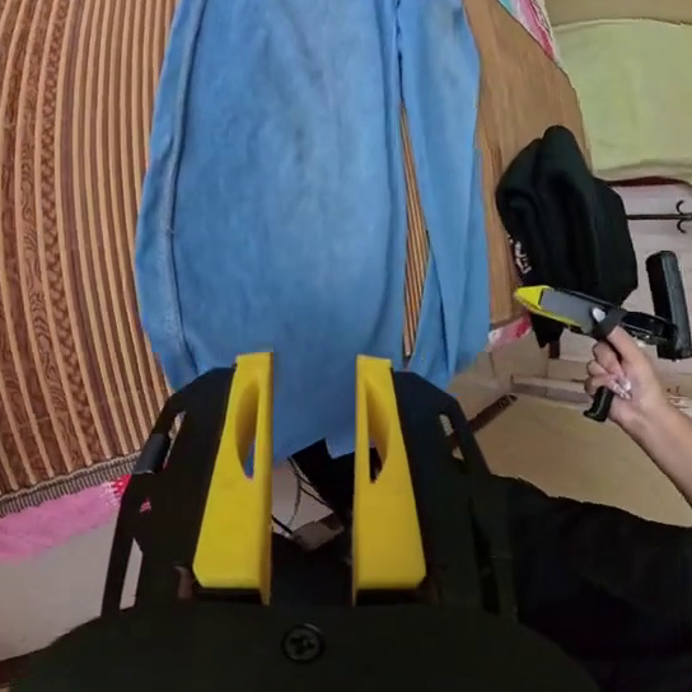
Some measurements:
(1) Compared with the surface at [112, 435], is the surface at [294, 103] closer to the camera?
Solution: Nope.
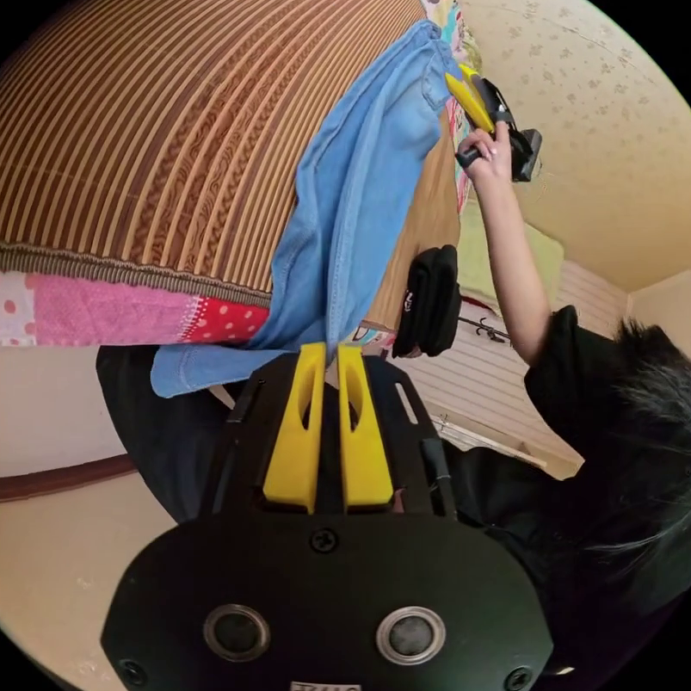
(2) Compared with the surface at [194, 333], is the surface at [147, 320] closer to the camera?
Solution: Yep.
